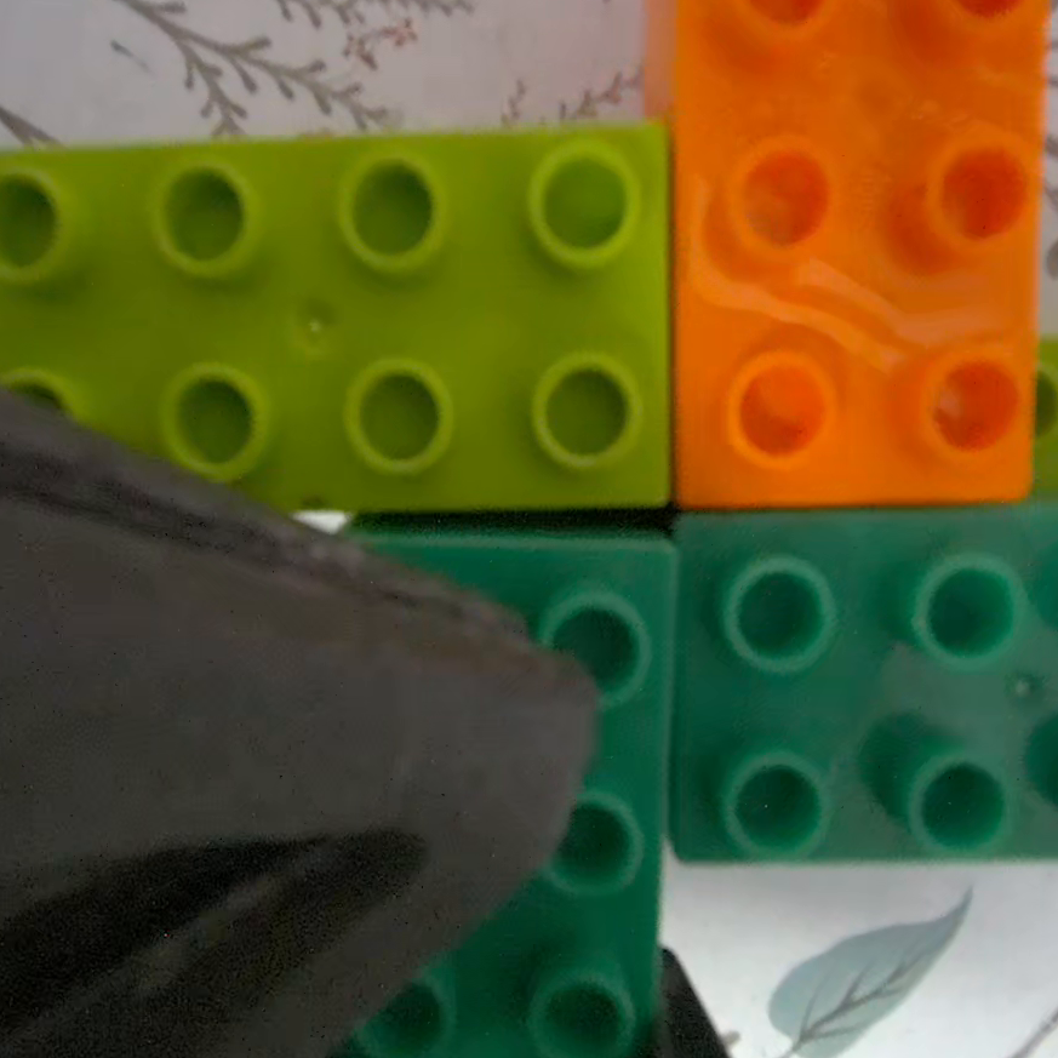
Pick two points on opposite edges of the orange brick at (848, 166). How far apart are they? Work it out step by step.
Actual size ≈ 3.2 cm
Edges: (674, 166), (1039, 166)
Apparent size = 1039 − 674 = 365 px
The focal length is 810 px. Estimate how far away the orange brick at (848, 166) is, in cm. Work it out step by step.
Depth = focal length × actual size ÷ apparent size = 810 × 3.2 ÷ 365 = 7.1 cm
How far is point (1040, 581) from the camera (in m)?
0.078
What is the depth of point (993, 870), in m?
0.116
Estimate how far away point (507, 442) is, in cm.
7.8
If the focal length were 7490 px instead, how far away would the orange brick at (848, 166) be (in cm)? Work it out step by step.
Depth = focal length × actual size ÷ apparent size = 7490 × 3.2 ÷ 365 = 65.7 cm
